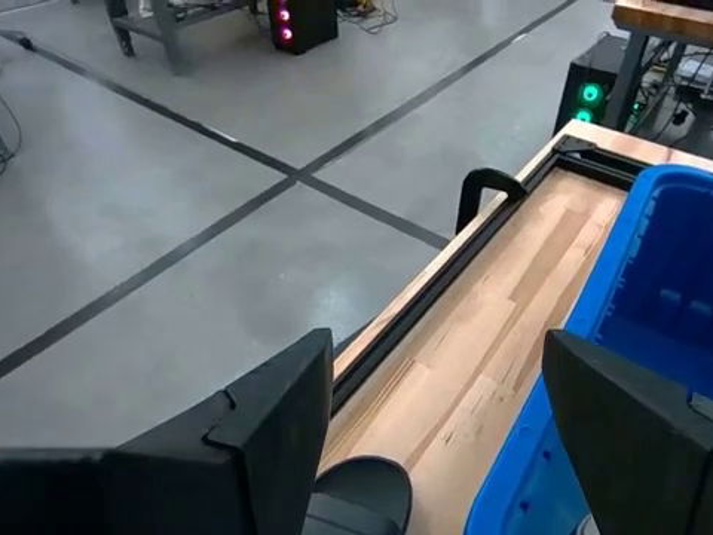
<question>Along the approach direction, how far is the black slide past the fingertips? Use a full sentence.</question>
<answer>Counting only the direction the gripper points, the black slide is ahead of the jaw tips by 22.0 cm.</answer>
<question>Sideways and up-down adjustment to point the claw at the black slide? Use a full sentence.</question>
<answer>In the plane perpendicular to the gripper's axis, the tool must move to align with the black slide by 4.8 cm left and 27.1 cm down.</answer>
